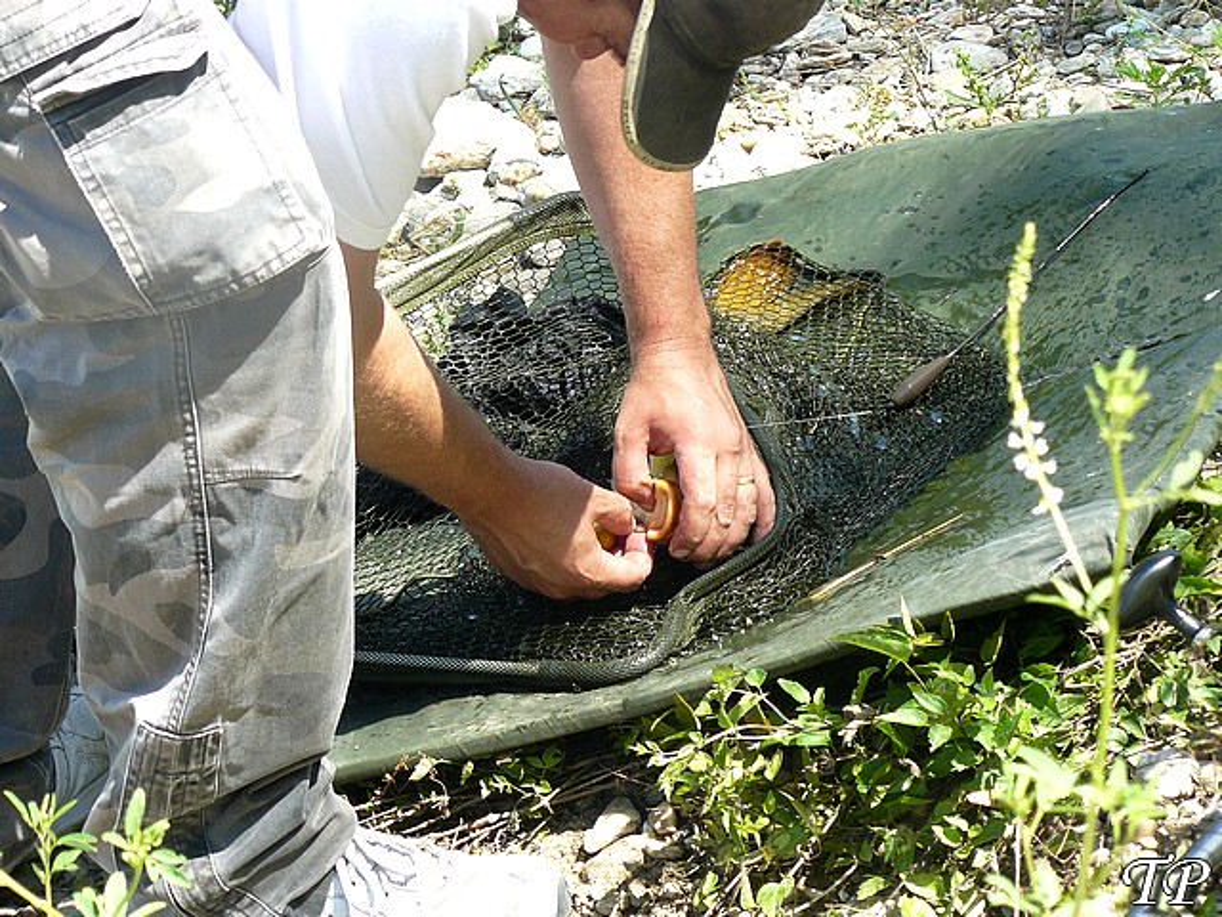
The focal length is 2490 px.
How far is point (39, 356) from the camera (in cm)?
137.2
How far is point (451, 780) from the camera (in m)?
1.722
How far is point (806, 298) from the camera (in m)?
1.986
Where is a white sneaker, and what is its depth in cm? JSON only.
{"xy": [79, 761], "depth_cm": 172.7}
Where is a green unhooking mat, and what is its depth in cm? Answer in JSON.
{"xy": [982, 488], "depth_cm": 172.4}
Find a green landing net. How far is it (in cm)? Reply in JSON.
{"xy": [568, 402], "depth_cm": 196.5}
